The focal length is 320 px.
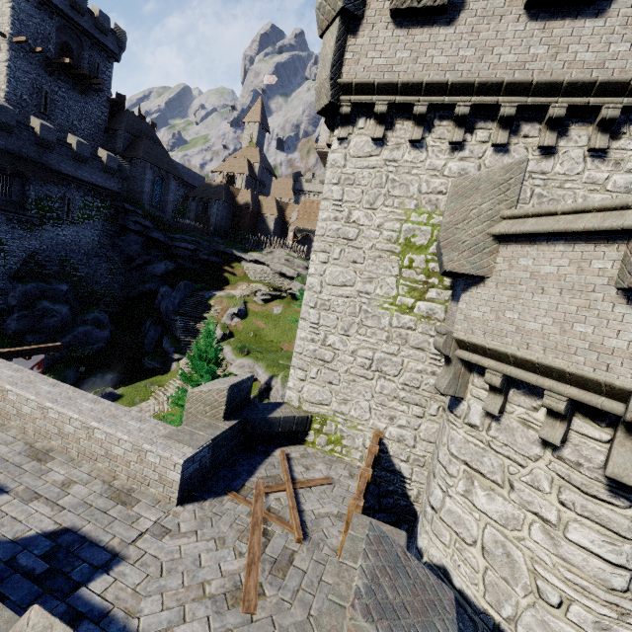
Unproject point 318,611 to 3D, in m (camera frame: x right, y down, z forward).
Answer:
(0.04, 4.66, 4.98)

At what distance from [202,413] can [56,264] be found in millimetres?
32387

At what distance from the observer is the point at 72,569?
4.94 metres

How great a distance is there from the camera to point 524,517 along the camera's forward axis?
220 inches

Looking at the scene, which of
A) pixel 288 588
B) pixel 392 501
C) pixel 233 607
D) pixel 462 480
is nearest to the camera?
pixel 233 607

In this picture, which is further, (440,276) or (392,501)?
(392,501)

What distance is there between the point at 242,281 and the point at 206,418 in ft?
119

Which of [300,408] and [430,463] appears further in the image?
[300,408]

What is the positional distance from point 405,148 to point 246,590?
33.2 feet

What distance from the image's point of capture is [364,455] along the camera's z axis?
9.23 m

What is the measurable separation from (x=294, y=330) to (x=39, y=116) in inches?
1320

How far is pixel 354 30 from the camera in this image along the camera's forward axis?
8.33 metres

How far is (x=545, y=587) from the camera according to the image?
521 centimetres

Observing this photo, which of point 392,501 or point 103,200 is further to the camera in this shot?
point 103,200

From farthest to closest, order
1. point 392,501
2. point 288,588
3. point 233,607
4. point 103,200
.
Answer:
1. point 103,200
2. point 392,501
3. point 288,588
4. point 233,607

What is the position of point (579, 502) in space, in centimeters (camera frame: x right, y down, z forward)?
(412, 292, 495)

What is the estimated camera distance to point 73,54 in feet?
110

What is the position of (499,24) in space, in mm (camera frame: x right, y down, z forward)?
(4239, -6753, 7312)

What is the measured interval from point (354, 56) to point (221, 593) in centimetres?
1200

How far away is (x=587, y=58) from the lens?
6.84 m

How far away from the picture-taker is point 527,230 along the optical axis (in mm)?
5426

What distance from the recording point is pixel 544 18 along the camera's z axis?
23.1 ft

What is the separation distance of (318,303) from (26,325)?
30.3 metres
